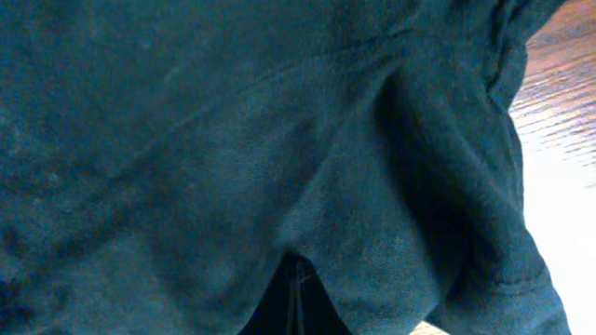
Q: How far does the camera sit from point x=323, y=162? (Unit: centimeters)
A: I'd estimate 9.0 cm.
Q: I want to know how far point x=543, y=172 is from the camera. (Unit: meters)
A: 0.094 m, roughly.
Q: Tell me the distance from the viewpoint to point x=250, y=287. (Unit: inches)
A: I'd estimate 3.8 in.
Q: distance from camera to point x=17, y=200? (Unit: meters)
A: That's 0.089 m.
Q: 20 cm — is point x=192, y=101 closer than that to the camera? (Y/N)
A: Y.
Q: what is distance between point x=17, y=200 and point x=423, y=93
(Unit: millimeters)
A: Roughly 121 mm in a straight line.
